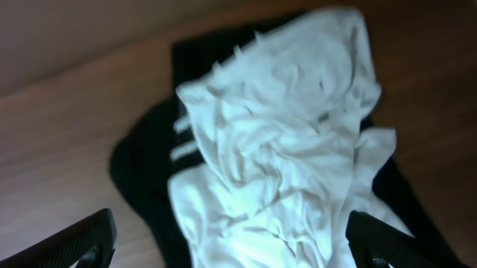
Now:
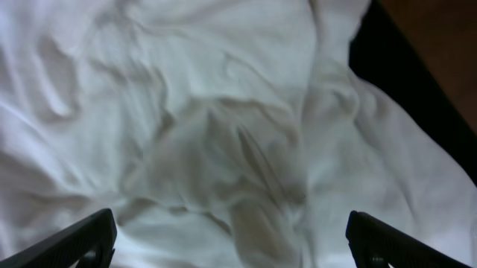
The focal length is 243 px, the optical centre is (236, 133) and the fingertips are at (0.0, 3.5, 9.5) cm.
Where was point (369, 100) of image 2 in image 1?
[380, 211]
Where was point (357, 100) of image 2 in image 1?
[373, 209]
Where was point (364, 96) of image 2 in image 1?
[378, 207]
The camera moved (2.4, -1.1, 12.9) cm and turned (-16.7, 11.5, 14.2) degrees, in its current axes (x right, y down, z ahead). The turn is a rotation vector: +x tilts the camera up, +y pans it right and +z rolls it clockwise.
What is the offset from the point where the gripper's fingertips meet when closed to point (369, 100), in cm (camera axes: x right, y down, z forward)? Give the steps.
Same point in image 1: (380, 211)
Lens distortion: small
Corrected for the turn = (380, 211) rotated by (16.7, -11.5, -14.2) degrees = (322, 107)
Parallax in x = 322 - 369 = -47 px
Pixels from centre = 322 - 236 = 86 px
Depth = (focal length * move right - pixels from centre * move ahead) / parallax = (243 * 2.4 - 86 * 12.9) / (-47) = (583.2 - 1109.4) / (-47) = -526.2 / (-47) = 11.2 cm
Right of the camera = (x - centre x) * depth / focal length = (369 - 236) * 11.2 / 243 = 6.1 cm
Down from the camera = (y - centre y) * depth / focal length = (100 - 133) * 11.2 / 243 = -1.5 cm
From the fingertips = (right, down, depth) - fingertips = (6.1, -1.5, 11.2) - (0.0, 3.5, 9.5) = (6.1, -5.0, 1.7) cm
Is that point where the fingertips would close? no
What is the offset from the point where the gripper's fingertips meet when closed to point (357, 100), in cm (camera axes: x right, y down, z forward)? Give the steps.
Same point in image 1: (373, 209)
Lens distortion: too large to triangulate
Depth by eye ~ 11.5 cm
Right of the camera = (x - centre x) * depth / focal length = (357 - 236) * 11.5 / 243 = 5.7 cm
Down from the camera = (y - centre y) * depth / focal length = (100 - 133) * 11.5 / 243 = -1.6 cm
From the fingertips = (right, down, depth) - fingertips = (5.7, -1.6, 11.5) - (0.0, 3.5, 9.5) = (5.7, -5.1, 2.0) cm
Is that point where the fingertips would close? no
